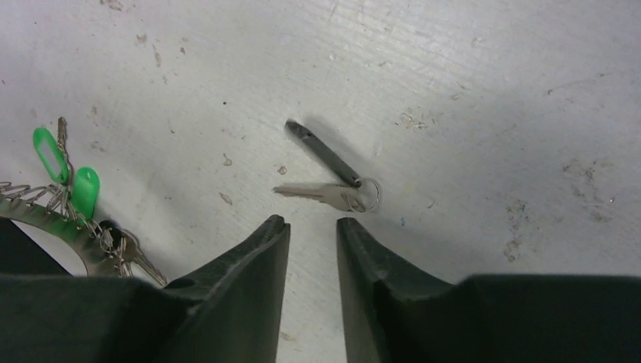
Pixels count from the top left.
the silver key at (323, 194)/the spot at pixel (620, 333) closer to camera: the spot at pixel (620, 333)
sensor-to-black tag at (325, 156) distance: 175 mm
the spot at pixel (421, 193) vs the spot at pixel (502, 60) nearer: the spot at pixel (502, 60)
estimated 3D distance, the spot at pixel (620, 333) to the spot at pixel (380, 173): 137 mm
